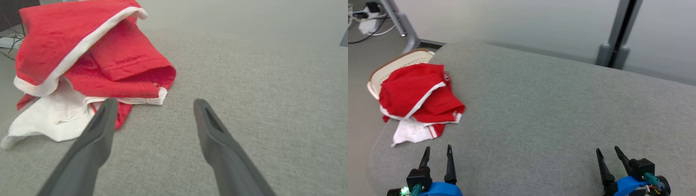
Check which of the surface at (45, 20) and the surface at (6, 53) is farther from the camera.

The surface at (6, 53) is the more distant one.

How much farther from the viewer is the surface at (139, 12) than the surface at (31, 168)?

It's 1.5 inches deeper.

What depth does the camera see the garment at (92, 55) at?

Roughly 9.2 inches.

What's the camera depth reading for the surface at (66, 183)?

Estimated at 2.4 inches.

